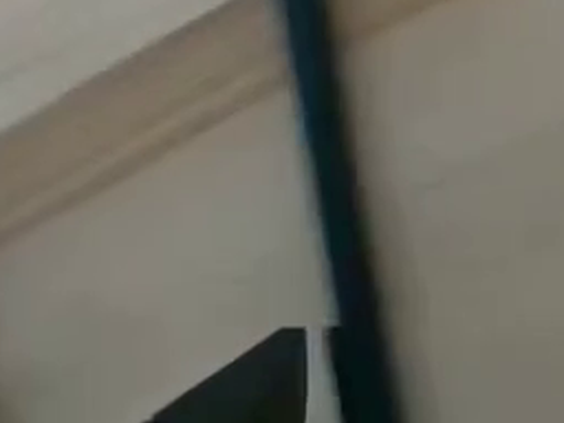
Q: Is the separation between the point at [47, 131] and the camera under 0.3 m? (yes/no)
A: yes
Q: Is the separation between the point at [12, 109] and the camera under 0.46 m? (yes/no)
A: yes
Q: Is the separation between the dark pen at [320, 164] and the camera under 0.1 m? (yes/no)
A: no
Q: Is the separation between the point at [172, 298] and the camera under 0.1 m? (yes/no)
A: no
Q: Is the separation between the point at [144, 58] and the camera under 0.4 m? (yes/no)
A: yes
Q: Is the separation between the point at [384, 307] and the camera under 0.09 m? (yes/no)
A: no
